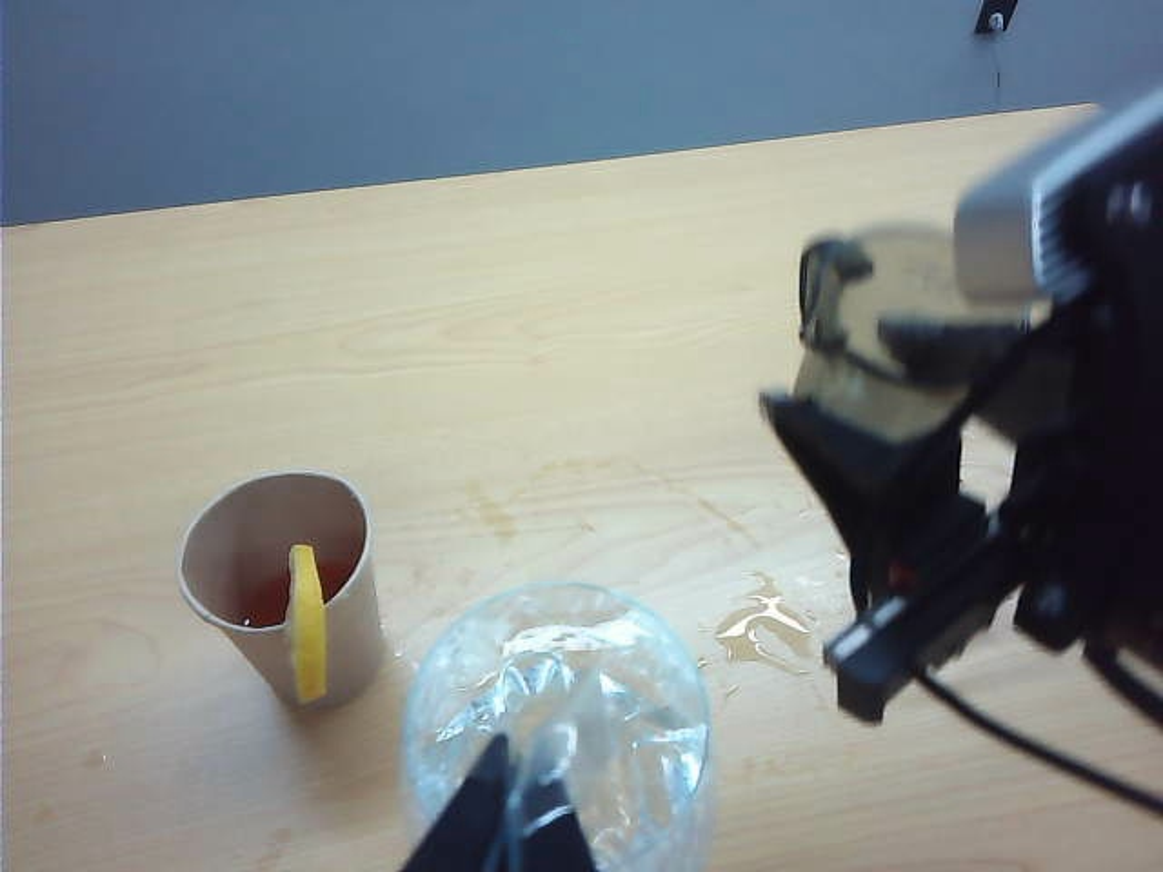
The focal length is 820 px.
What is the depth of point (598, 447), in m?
0.489
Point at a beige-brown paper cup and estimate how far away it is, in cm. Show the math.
Position in the image: (240, 540)
Edge pixels: (266, 476), (291, 703)
Apparent size = √((291 - 266)² + (703 - 476)²) = 228 px
Physical size ≈ 10.4 cm
Distance from the camera = focal length · physical size / apparent size = 820 · 10.4 / 228 = 37.4 cm
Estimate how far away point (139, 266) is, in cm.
59.1
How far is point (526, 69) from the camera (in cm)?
152.7
